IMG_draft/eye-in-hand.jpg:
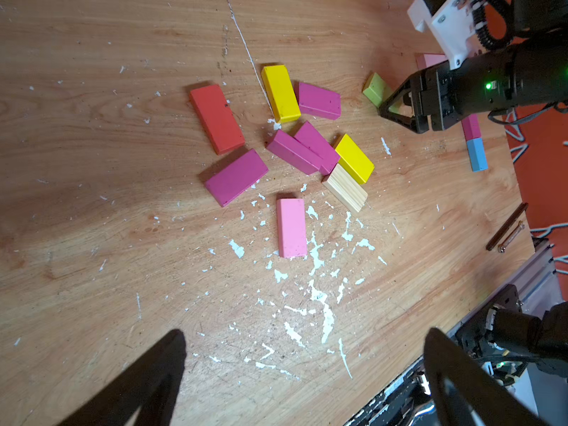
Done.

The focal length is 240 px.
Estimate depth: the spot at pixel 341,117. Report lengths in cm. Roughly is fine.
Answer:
31
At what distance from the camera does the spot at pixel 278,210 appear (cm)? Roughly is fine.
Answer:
26
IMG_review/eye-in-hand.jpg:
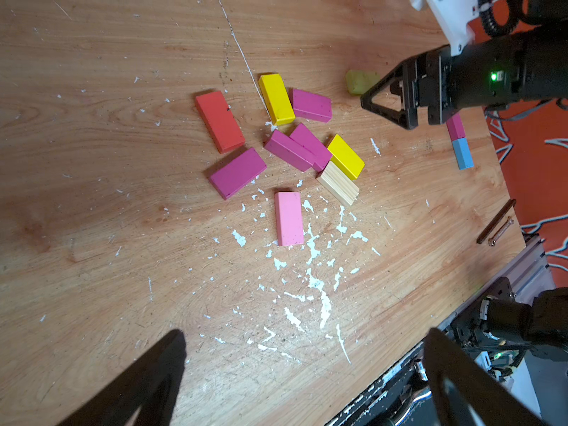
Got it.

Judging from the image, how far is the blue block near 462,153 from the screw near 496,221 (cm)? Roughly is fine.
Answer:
16
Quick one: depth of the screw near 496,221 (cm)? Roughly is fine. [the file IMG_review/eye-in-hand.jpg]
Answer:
46
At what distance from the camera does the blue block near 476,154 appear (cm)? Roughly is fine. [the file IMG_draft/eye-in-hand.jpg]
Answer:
41
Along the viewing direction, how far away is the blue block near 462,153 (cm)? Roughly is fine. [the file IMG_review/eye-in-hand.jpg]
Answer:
44
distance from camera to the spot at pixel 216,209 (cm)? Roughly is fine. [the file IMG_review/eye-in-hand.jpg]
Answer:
27
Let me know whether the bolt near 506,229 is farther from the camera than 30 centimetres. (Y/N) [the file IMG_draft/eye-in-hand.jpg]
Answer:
Y
